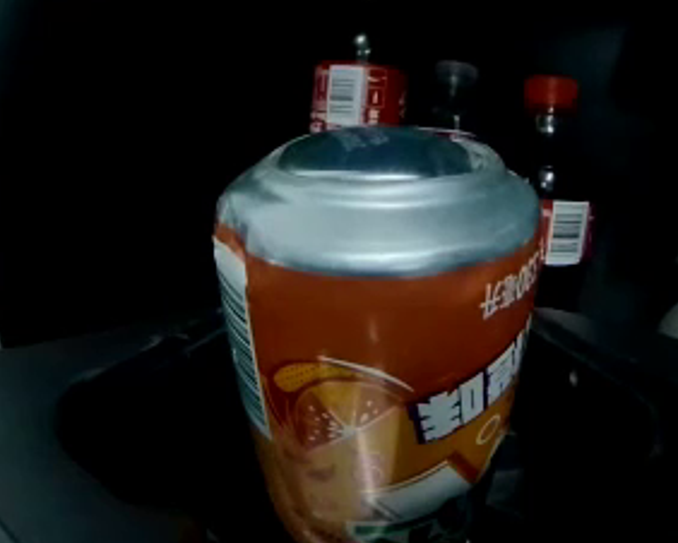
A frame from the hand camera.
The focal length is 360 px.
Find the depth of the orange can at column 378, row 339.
The camera sees the orange can at column 378, row 339 at a depth of 5.8 centimeters.
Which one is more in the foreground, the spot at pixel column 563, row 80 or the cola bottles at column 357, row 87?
From the camera's viewpoint, the closer of the spot at pixel column 563, row 80 and the cola bottles at column 357, row 87 is the spot at pixel column 563, row 80.
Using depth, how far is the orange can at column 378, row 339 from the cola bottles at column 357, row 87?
Going straight from the orange can at column 378, row 339 to the cola bottles at column 357, row 87 covers 16.8 centimeters.
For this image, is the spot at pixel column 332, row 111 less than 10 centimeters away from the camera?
nope
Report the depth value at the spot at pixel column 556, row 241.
The range from the camera to the spot at pixel column 556, row 241 is 16.3 centimeters.
